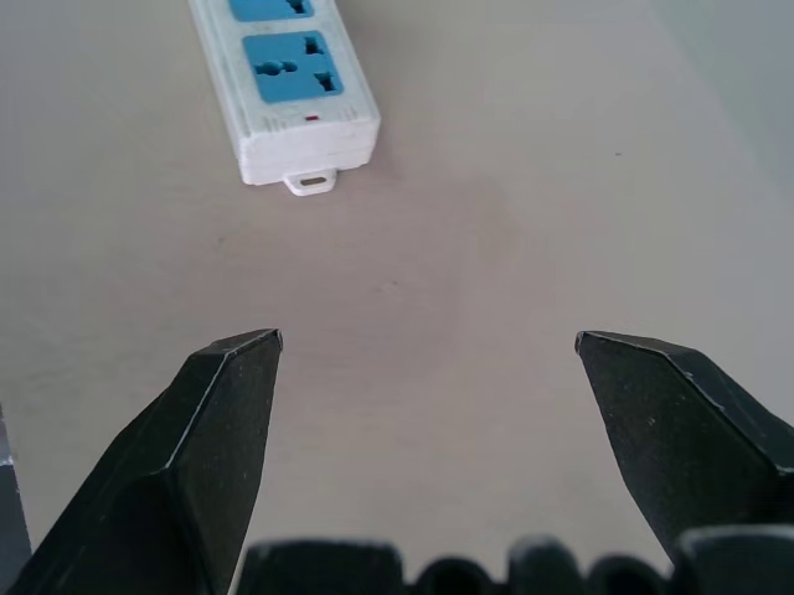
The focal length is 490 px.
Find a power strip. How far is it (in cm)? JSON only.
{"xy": [299, 108], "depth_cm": 19.8}
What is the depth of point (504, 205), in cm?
25.7
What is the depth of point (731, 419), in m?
0.06
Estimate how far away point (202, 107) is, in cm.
22.8
